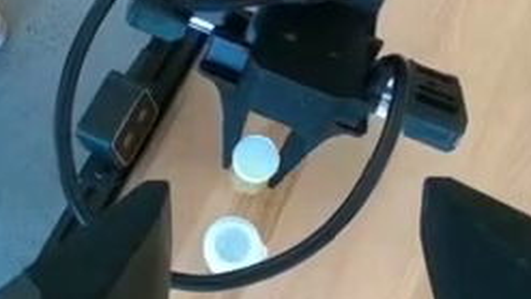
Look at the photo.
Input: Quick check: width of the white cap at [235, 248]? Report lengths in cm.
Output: 3.2 cm
